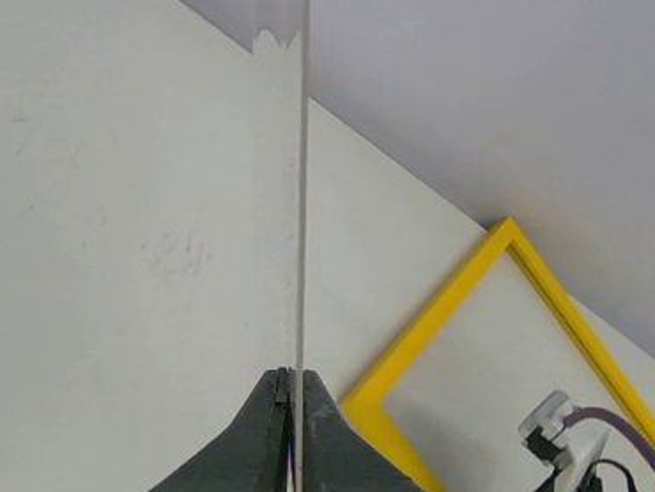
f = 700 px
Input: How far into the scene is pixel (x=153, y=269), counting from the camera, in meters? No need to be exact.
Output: 0.54
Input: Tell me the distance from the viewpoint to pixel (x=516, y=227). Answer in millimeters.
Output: 774
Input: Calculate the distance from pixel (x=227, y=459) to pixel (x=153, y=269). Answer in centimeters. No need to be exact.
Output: 46
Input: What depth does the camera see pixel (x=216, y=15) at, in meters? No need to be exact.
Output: 0.66
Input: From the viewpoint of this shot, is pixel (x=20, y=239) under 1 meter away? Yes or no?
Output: yes
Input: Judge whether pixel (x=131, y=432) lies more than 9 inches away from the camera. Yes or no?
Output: yes
